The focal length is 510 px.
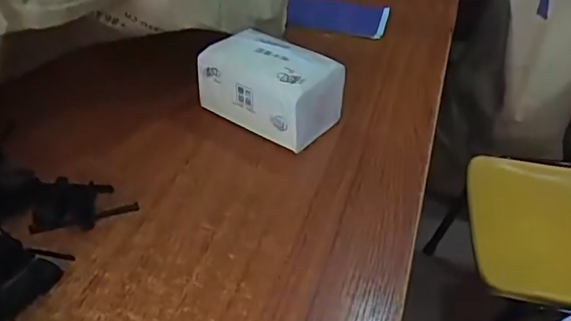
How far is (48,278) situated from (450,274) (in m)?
0.90

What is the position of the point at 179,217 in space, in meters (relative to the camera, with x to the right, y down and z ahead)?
(-0.091, 0.049, 0.436)

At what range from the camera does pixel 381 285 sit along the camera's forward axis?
1.272 ft

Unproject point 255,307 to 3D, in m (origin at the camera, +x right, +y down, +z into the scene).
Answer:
(-0.022, 0.108, 0.370)

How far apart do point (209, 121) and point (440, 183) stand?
0.78 meters

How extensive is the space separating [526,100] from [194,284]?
34.77 inches

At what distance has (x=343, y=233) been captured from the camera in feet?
1.42

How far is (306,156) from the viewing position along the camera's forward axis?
507 mm

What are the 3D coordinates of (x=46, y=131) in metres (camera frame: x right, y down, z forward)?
(-0.239, -0.029, 0.506)

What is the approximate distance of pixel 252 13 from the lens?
2.048 feet

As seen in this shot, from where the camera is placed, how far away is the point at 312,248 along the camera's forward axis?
16.34 inches

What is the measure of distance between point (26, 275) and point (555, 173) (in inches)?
34.45

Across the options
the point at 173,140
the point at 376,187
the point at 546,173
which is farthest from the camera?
the point at 546,173

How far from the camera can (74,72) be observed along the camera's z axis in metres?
0.57

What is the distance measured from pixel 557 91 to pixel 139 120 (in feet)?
2.88

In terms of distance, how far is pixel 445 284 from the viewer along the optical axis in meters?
1.01

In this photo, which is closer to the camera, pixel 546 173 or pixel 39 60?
pixel 39 60

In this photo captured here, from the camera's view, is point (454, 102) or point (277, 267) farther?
point (454, 102)

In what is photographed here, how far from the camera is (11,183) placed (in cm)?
44.7

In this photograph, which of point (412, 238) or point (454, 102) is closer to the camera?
point (412, 238)

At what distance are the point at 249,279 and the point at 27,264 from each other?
16.7 centimetres

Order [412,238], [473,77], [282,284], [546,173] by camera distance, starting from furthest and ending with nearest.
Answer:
[473,77] → [546,173] → [412,238] → [282,284]

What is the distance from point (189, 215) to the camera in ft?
1.44
